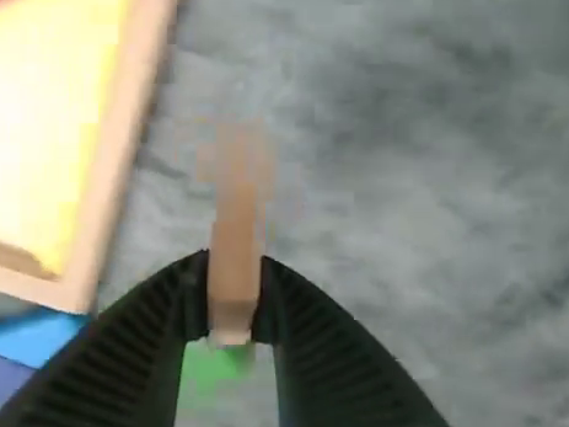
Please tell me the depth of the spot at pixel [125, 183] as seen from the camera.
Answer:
about 16.4 centimeters
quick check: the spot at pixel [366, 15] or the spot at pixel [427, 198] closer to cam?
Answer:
the spot at pixel [366, 15]
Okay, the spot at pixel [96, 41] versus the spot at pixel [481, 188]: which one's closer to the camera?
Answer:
the spot at pixel [96, 41]
